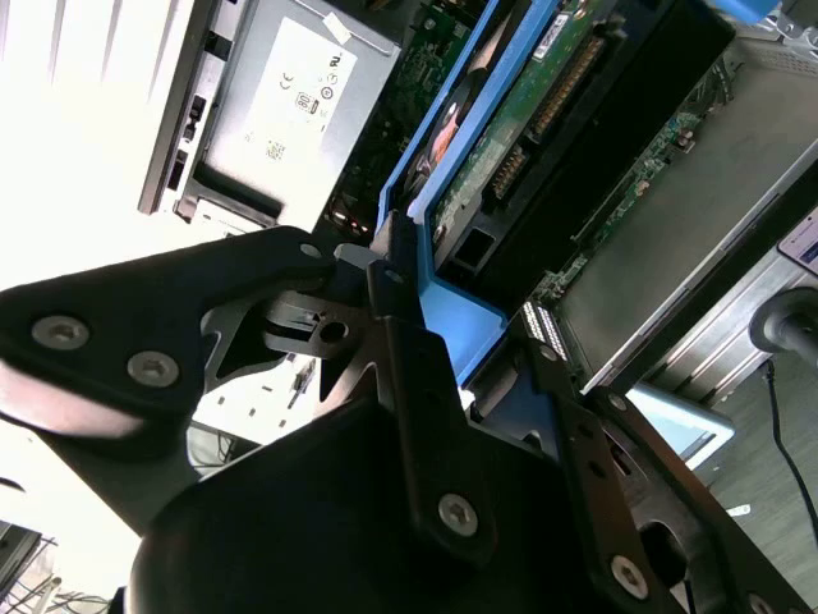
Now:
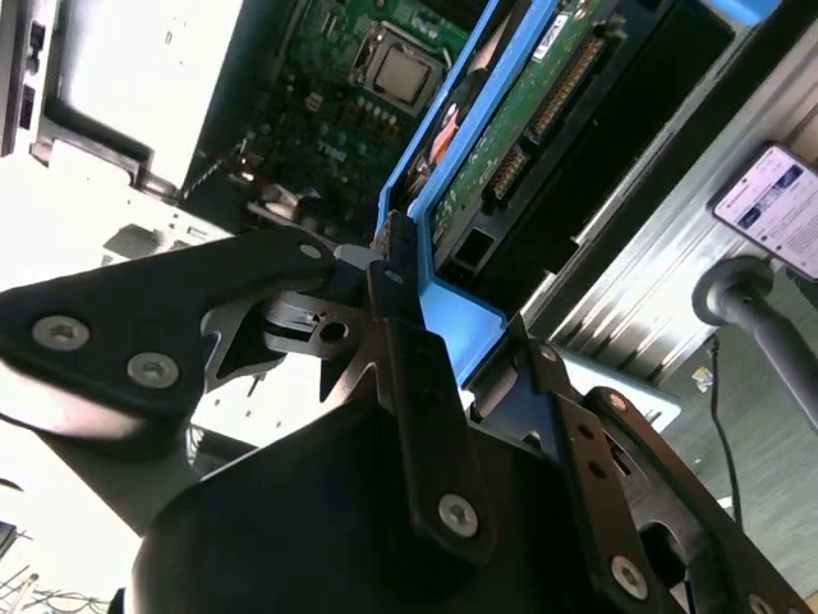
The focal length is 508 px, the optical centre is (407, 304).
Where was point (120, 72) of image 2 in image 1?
[263, 137]
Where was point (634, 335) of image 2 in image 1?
[691, 361]
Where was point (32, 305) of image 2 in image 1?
on the gripper
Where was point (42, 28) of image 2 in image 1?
[202, 102]
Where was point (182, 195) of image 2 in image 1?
hidden
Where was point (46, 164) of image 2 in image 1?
[186, 220]
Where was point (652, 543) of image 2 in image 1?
on the gripper
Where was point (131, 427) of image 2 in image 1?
on the gripper
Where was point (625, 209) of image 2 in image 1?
[725, 262]
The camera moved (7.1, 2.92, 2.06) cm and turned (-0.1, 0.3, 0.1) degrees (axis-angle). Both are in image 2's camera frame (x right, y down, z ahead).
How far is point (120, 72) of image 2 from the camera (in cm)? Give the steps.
Match in image 1: (263, 137)
Lens distortion: small
Corrected for the turn = (263, 137) rotated by (0.1, -0.3, -0.1) degrees = (260, 136)
Shift in x = 260 − 120 = 140 px
Pixels from centre = 260 − 407 = -147 px
Depth = (focal length × move right − pixels from centre × move ahead) / shift = (508 × 7.1 − (-147) × 2.06) / 140 = (3606.8 − (-302.82)) / 140 = 3909.62 / 140 = 27.9 cm
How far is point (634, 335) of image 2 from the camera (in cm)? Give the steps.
Match in image 1: (691, 361)
Lens distortion: small
Corrected for the turn = (691, 361) rotated by (0.1, -0.3, -0.1) degrees = (688, 359)
Shift in x = 688 − 634 = 54 px
Pixels from centre = 688 − 407 = 281 px
Depth = (focal length × move right − pixels from centre × move ahead) / shift = (508 × 7.1 − 281 × 2.06) / 54 = (3606.8 − 578.86) / 54 = 3027.94 / 54 = 56.1 cm
